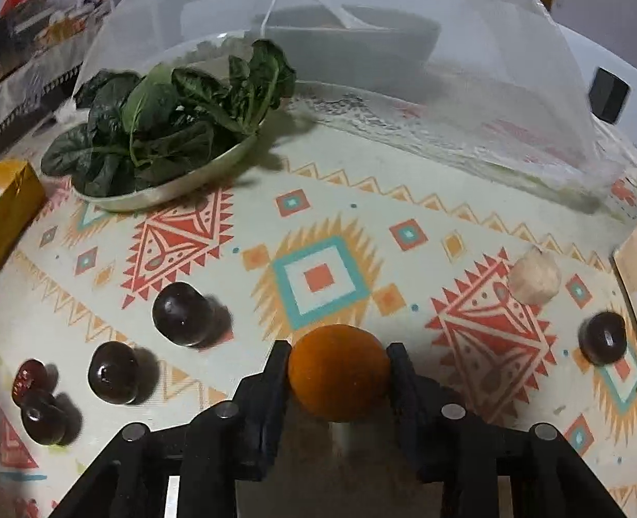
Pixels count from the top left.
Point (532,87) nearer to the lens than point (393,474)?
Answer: no
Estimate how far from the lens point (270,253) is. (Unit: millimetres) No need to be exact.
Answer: 165
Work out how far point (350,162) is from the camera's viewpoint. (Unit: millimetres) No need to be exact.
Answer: 212
